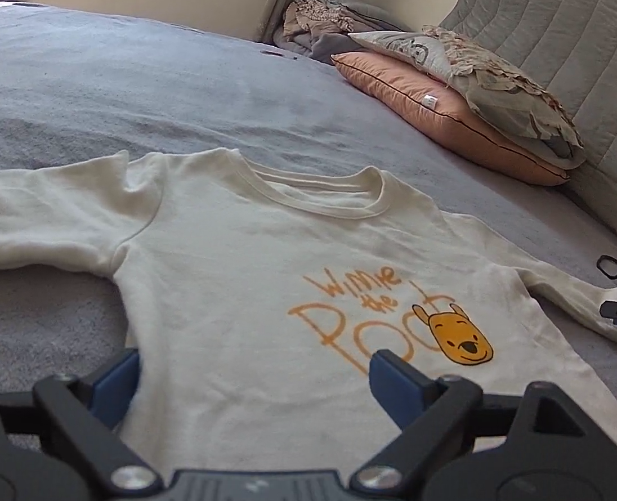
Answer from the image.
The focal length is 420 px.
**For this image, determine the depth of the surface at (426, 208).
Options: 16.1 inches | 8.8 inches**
16.1 inches

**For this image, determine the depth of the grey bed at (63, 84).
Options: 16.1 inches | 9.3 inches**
16.1 inches

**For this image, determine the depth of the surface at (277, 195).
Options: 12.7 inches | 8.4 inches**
12.7 inches

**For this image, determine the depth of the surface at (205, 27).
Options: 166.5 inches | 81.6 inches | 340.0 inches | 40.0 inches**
81.6 inches

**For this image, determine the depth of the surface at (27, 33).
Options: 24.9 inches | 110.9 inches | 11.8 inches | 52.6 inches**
24.9 inches

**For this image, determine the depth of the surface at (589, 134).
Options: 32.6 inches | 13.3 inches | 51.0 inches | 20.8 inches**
32.6 inches

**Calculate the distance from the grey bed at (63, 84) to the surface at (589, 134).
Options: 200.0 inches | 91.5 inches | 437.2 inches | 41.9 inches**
41.9 inches

